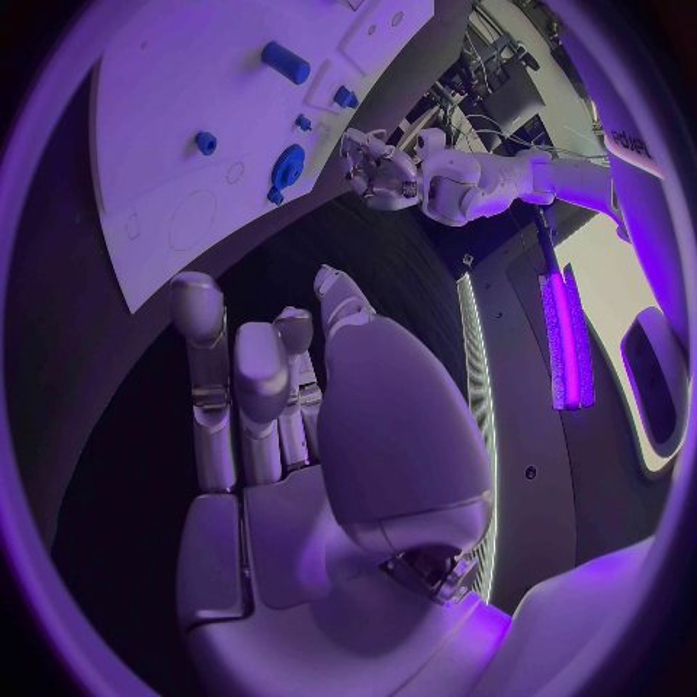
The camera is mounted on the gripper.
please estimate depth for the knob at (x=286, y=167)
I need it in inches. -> 8.9 inches
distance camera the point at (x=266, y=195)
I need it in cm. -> 25.3 centimeters
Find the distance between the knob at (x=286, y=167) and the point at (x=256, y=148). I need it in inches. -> 2.7 inches
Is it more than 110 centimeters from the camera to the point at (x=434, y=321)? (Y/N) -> Y
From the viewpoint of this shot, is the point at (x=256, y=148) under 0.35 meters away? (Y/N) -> Y
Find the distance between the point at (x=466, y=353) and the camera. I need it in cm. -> 230.9 centimeters
